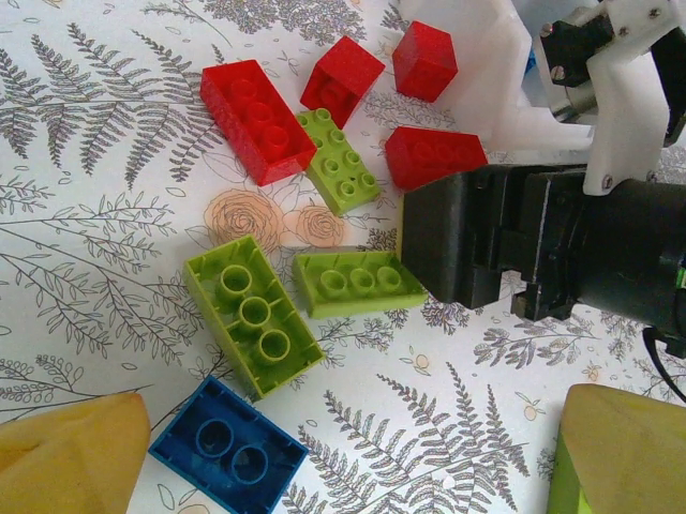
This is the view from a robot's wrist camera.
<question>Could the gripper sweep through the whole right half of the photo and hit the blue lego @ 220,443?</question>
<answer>no</answer>
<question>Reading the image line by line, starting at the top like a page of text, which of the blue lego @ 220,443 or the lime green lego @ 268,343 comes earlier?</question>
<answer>the lime green lego</answer>
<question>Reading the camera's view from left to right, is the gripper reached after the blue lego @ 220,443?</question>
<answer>yes</answer>
